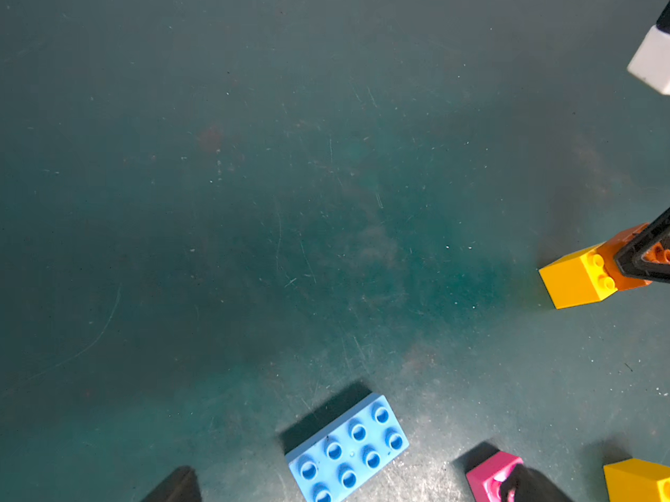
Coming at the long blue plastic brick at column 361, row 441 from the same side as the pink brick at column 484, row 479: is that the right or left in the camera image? right
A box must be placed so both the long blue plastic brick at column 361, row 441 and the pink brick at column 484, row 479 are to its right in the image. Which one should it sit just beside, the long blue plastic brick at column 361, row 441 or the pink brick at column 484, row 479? the long blue plastic brick
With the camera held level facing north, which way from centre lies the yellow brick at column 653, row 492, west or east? east
